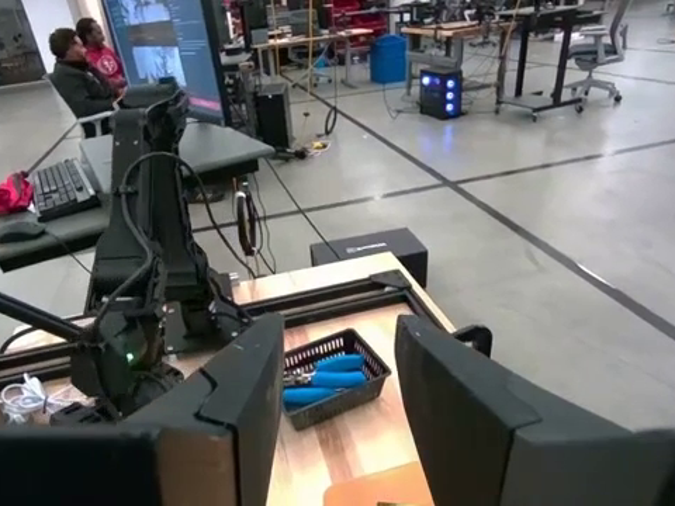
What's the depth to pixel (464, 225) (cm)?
301.9 cm
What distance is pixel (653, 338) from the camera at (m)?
2.055 m
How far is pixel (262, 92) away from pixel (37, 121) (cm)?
286.6 cm
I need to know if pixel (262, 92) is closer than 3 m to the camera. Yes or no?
No
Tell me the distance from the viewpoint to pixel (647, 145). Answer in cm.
403.6 cm
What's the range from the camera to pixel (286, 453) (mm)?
580 mm
